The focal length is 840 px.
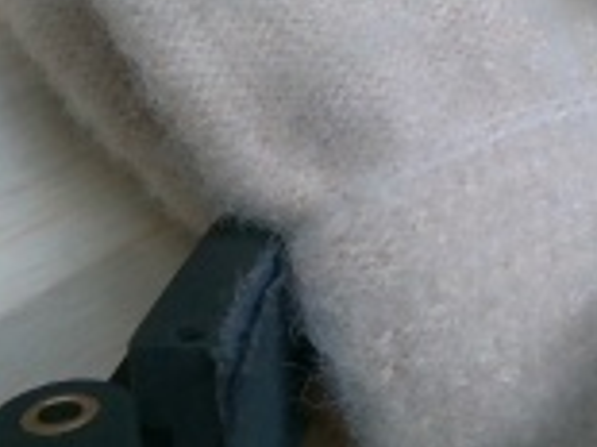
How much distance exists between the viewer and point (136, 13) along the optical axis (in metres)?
0.08

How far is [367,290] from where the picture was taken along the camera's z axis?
7.7 centimetres

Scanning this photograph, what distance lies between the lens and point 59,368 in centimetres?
10.9

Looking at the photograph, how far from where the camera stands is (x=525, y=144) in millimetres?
82

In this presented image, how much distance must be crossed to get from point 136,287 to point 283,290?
0.130 feet

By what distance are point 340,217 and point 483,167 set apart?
1.5 centimetres

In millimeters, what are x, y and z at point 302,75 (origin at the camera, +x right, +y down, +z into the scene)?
(1, -14, 79)

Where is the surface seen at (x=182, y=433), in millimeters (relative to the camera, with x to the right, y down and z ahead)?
(-9, 16, 67)

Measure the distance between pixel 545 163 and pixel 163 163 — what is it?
4.5 centimetres

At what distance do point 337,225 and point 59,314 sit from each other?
0.158 ft

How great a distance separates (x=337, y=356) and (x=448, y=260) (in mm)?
14

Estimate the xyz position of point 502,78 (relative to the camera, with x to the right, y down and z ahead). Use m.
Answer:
(0.021, -0.015, 0.083)

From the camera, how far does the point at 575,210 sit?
0.08 m

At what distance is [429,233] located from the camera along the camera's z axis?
77 mm

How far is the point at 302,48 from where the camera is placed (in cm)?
7.9

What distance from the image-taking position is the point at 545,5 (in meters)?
0.09

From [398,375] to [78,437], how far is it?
27mm

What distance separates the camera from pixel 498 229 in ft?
0.26
